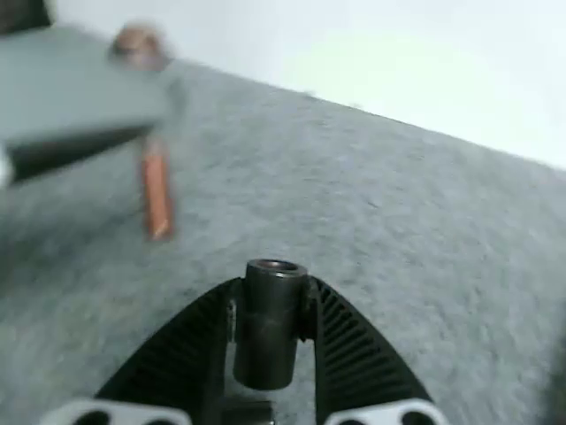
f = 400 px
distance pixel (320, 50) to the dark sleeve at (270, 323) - 16.1 inches
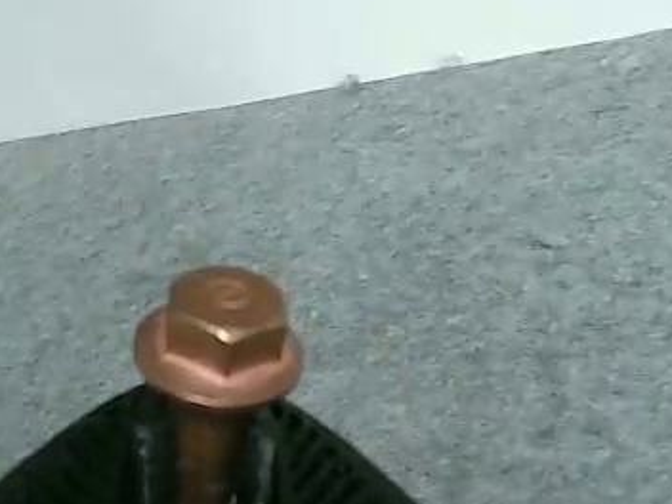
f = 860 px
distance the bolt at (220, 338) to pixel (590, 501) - 6.9 inches
